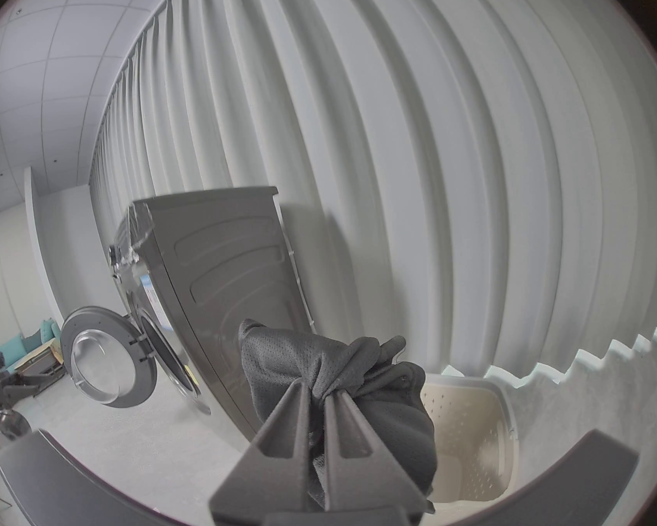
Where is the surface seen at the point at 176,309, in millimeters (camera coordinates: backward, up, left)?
(-299, -81, 273)

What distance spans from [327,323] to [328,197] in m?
0.506

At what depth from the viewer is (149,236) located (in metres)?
0.267

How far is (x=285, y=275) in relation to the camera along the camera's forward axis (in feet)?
1.950

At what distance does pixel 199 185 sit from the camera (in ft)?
3.017

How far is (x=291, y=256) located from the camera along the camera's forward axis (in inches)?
24.87

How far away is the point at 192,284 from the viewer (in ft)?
1.093

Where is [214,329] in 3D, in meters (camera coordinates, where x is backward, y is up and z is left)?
(-0.362, -0.136, 0.232)

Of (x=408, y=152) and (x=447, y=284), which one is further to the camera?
(x=447, y=284)

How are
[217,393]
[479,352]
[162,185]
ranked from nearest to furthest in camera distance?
[217,393]
[479,352]
[162,185]

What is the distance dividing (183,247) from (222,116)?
28.19 inches

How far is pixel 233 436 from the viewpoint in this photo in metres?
0.430

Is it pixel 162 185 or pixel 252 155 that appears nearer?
pixel 252 155

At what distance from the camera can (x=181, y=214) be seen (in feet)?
1.066

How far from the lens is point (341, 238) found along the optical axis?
0.702 m

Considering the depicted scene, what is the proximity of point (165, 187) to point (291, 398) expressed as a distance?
4.839 ft

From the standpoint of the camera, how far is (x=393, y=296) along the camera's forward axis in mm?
752

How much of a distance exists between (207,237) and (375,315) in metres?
0.619

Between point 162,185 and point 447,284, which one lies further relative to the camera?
point 162,185

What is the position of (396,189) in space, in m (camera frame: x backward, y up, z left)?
(-0.609, 0.232, -0.215)

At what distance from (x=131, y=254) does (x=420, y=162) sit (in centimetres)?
70.4

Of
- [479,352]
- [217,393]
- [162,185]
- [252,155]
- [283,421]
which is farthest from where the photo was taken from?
[162,185]

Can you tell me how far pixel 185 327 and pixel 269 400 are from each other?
1.058 feet
